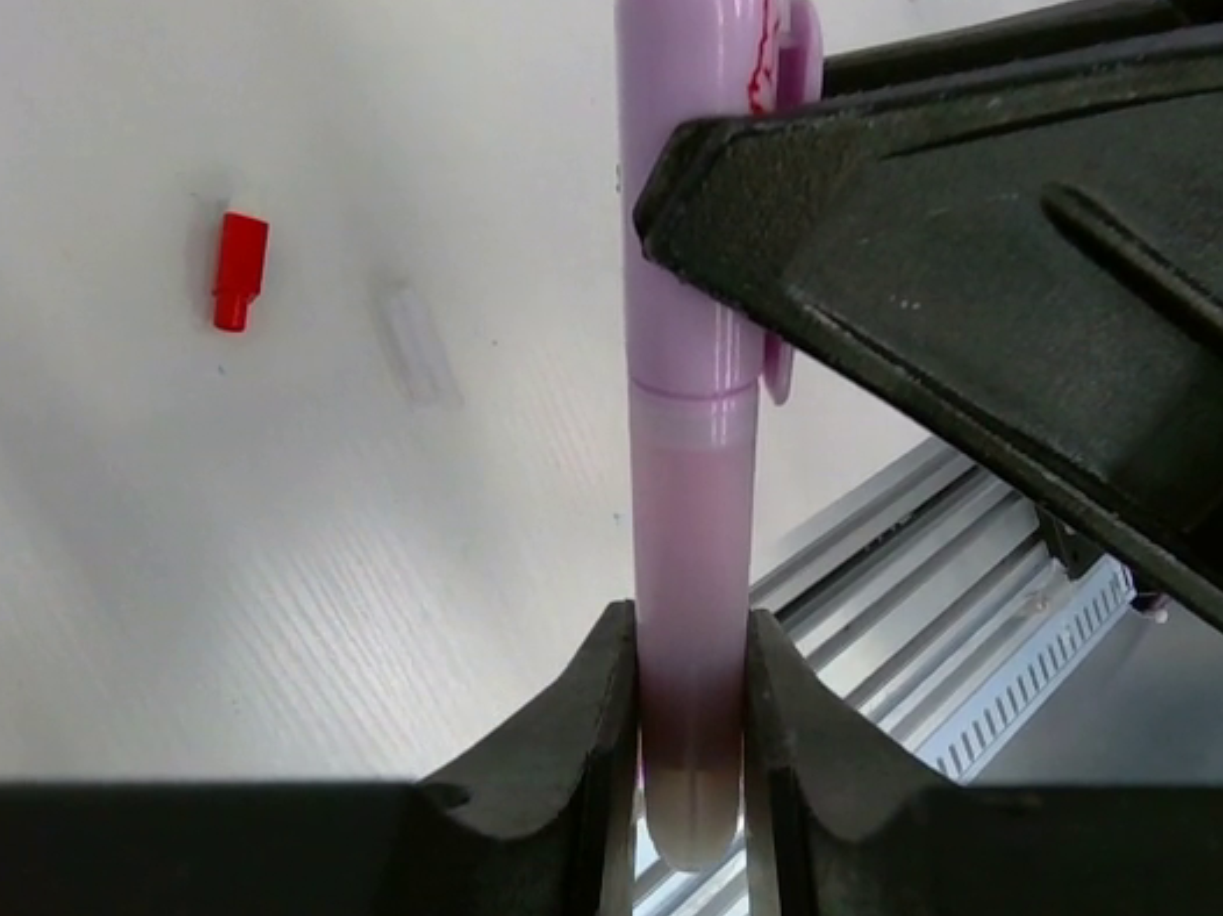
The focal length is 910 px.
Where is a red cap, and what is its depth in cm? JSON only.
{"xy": [245, 235], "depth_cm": 26.7}
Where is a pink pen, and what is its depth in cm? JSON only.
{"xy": [703, 26], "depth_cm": 7.5}
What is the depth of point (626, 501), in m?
0.357
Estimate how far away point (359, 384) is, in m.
0.297
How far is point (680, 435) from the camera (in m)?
0.097
